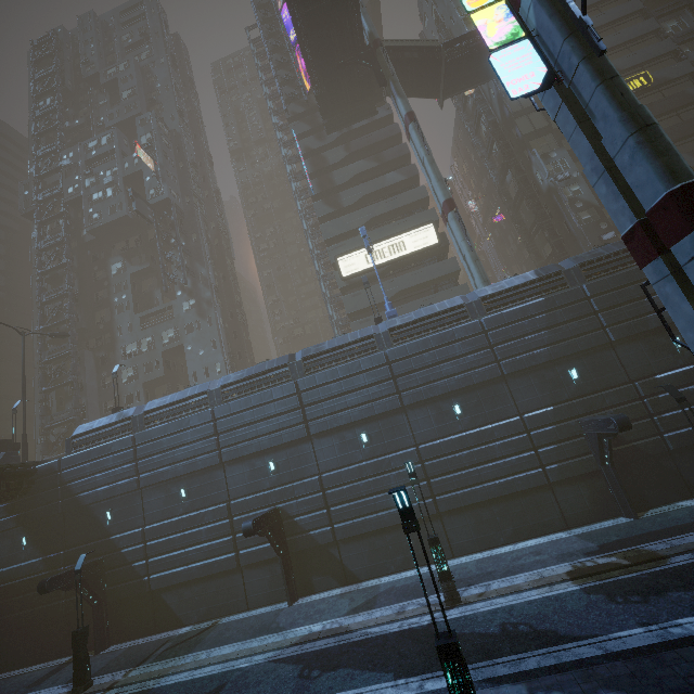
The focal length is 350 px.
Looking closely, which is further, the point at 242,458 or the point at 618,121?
the point at 242,458

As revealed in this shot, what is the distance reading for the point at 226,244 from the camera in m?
52.8

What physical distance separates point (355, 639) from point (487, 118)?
4665cm

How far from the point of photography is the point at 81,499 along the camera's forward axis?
23.3 meters

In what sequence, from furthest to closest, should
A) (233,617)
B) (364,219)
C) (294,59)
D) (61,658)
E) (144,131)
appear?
1. (144,131)
2. (294,59)
3. (364,219)
4. (61,658)
5. (233,617)

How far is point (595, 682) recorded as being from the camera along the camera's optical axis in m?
8.30

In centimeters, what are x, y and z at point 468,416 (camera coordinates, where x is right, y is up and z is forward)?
(700, -401, 1991)

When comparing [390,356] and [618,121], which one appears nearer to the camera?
[618,121]

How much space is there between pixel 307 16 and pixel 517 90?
28709 mm

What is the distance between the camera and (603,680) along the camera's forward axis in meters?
8.29

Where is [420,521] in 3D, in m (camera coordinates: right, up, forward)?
(4.04, -9.60, 19.14)

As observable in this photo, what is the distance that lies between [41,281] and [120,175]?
56.3ft

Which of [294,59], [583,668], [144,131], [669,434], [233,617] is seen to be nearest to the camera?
[583,668]

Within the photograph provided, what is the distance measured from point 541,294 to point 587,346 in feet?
12.8

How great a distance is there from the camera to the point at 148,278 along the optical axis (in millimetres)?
46438

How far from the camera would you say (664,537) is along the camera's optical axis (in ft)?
46.3

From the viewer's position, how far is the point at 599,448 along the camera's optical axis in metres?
17.3

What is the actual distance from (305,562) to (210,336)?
2832 cm

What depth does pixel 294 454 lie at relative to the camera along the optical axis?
21375 mm

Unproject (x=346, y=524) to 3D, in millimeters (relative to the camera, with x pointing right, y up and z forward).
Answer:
(-31, -10043, 19656)

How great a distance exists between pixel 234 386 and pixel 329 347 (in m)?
6.96

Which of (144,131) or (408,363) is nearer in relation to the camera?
(408,363)

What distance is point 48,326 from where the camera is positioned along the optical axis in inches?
1676
